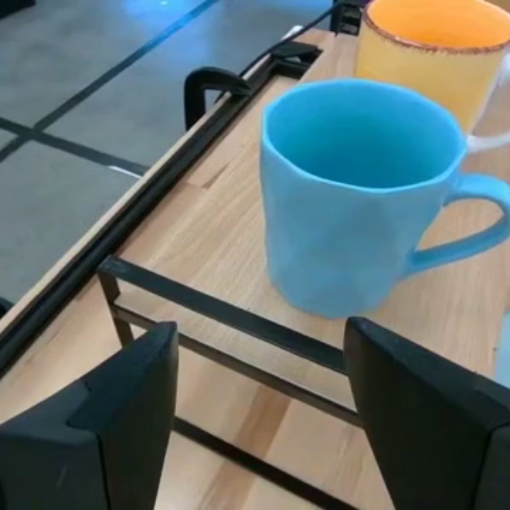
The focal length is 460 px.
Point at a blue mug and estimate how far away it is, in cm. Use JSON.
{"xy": [364, 146], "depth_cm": 23.4}
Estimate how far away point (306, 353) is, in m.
0.21
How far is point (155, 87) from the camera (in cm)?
235.6
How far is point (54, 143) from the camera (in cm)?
204.0
